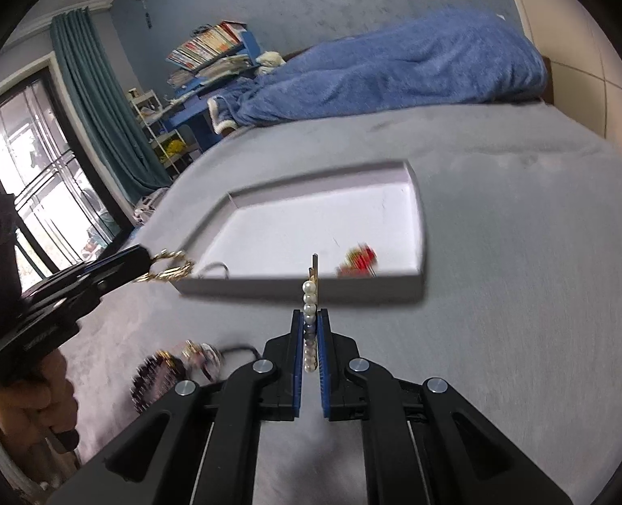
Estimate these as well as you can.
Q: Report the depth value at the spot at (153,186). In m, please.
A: 1.706 m
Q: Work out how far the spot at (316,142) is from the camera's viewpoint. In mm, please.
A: 582 mm
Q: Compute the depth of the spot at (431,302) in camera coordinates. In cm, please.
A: 18.0 cm
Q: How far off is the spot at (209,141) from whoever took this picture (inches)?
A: 70.4 in
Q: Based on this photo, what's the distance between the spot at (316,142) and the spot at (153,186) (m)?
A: 1.747 m
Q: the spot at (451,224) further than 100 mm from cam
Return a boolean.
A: true
